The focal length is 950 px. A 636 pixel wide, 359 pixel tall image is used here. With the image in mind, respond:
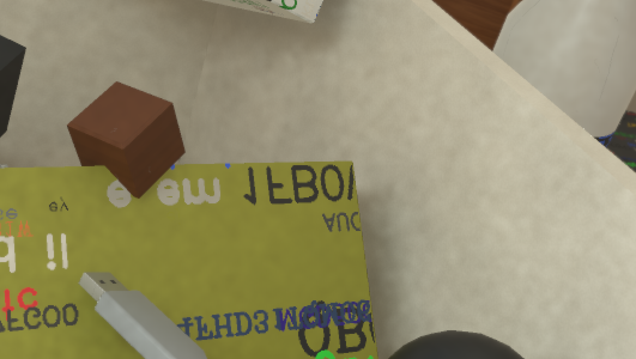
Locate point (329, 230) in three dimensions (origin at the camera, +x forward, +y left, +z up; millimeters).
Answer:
(356, -4, -19)

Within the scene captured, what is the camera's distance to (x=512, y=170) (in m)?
0.330

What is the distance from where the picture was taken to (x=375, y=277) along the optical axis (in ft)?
1.324

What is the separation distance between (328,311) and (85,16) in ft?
0.796

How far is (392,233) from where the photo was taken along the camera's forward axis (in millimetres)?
392

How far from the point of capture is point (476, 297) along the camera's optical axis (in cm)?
34.8

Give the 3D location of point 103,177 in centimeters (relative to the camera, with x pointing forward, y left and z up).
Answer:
(31.6, 7.2, 0.1)

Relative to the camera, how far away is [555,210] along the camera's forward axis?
313mm

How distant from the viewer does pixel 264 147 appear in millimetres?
490

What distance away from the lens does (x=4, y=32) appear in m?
0.488

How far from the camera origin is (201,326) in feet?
1.061

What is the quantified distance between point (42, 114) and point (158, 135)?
0.769 feet

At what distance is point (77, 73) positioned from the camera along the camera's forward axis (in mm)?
521

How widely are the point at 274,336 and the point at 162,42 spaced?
24.9cm

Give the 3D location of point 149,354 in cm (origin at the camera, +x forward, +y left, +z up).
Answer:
(28.0, 5.0, -5.2)
